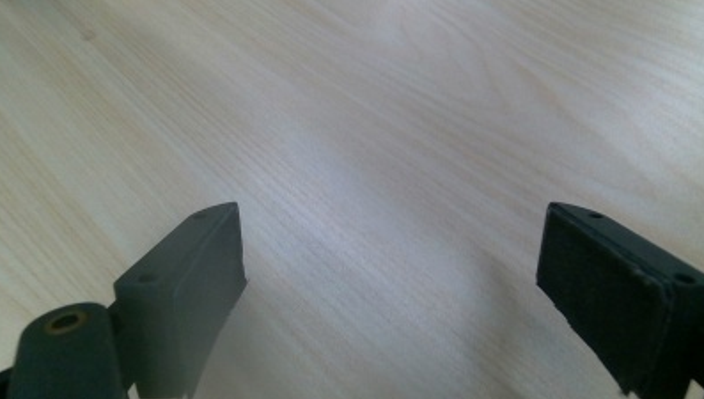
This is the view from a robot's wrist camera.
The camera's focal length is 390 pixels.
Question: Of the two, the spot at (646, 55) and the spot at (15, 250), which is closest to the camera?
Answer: The spot at (15, 250)

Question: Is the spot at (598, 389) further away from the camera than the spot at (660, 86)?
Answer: No

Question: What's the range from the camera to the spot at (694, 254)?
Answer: 0.120 m

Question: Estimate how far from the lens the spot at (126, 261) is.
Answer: 0.117 m

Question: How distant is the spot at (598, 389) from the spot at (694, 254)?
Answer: 0.056 m

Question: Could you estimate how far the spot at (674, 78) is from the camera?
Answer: 0.153 m

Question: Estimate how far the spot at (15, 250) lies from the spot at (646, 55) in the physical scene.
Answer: 0.241 m

